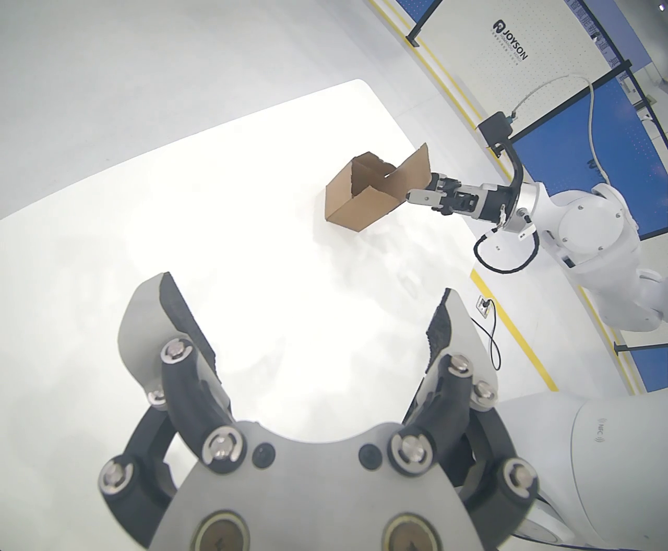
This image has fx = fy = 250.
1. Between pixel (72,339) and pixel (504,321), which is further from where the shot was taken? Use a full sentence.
Of the pair pixel (504,321) and pixel (72,339), the one farther out is pixel (504,321).
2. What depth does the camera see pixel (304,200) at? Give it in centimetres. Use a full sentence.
The distance between the lens and pixel (304,200) is 45.8 cm.
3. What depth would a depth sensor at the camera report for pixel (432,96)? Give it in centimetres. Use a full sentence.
The estimated depth of pixel (432,96) from the camera is 225.9 cm.
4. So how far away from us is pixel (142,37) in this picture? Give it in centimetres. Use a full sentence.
The range from the camera to pixel (142,37) is 104.7 cm.
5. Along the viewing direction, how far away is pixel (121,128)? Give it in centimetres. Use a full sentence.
As far as I can tell, pixel (121,128) is 91.5 cm from the camera.
